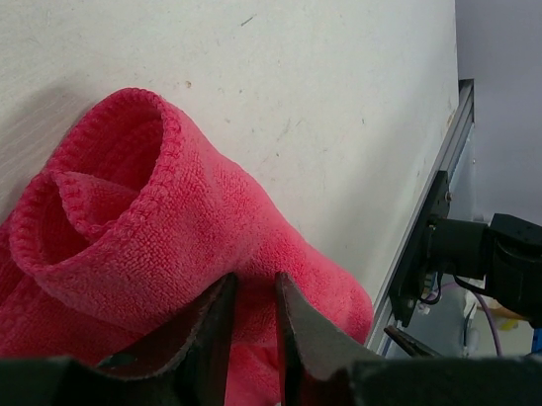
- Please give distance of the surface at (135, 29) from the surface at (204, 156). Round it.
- Roughly 0.06 metres
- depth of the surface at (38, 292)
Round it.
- Roughly 0.11 metres
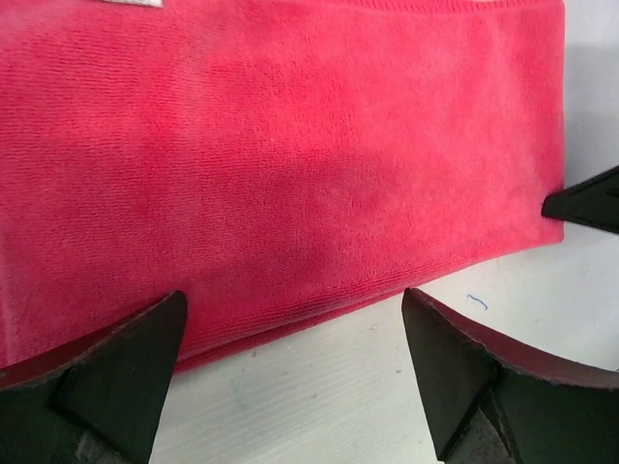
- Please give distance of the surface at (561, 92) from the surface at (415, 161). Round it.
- Roughly 0.13 metres
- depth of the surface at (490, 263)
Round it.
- Roughly 0.25 metres
